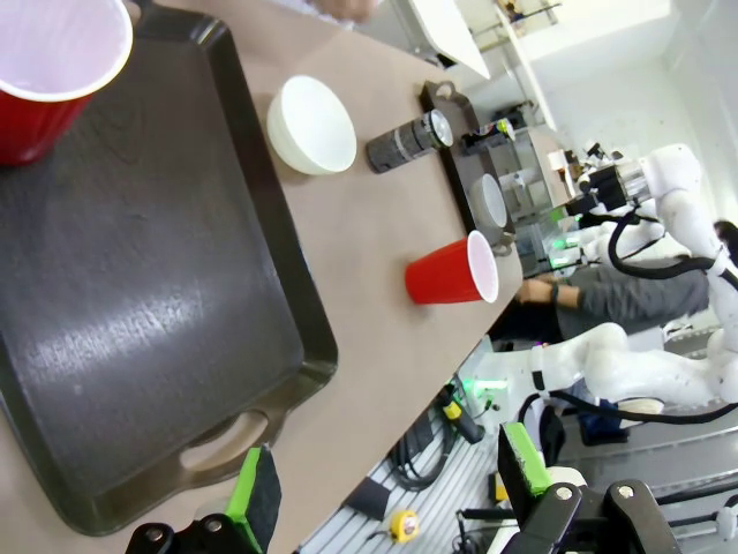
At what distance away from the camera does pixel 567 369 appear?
0.88 m

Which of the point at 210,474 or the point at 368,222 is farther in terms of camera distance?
the point at 368,222

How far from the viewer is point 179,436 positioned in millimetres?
270

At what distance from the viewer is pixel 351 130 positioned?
0.46 m

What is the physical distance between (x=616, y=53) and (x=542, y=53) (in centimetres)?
83.8

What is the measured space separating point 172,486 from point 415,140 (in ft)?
1.54

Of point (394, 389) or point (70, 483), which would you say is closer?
point (70, 483)

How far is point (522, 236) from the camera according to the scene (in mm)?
2665

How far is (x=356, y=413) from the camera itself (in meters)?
0.44

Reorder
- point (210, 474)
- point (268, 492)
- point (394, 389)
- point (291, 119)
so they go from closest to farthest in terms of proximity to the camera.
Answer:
point (268, 492) < point (210, 474) < point (291, 119) < point (394, 389)

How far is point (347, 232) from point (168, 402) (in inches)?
11.56

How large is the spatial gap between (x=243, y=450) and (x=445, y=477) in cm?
67.3

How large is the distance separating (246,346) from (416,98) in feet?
2.10

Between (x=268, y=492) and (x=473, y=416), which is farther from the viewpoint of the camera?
(x=473, y=416)

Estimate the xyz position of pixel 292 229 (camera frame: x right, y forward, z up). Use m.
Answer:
(-0.070, 0.378, 0.050)

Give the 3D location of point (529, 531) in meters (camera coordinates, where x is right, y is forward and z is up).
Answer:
(0.035, 0.075, -0.053)

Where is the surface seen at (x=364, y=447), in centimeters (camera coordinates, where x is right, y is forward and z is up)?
(-0.4, 43.5, -17.9)

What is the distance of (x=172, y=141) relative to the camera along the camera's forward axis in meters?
0.31

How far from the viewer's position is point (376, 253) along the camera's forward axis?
536mm

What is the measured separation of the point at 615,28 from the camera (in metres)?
2.79

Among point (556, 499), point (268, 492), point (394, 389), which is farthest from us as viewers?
point (394, 389)

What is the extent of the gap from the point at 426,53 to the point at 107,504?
1.20m

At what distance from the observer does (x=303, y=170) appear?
41.1 centimetres
